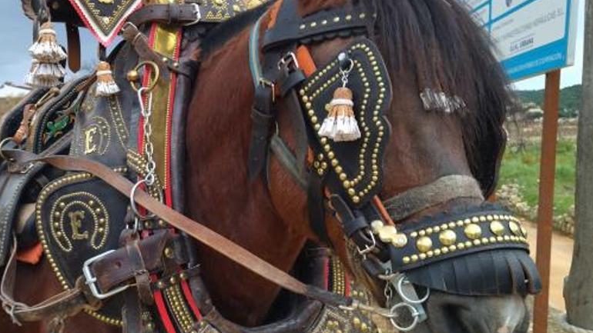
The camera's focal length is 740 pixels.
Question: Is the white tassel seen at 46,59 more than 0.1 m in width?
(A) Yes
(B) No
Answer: B

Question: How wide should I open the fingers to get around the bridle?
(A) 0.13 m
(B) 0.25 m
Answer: B

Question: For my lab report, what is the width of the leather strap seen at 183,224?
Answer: 0.02 m.

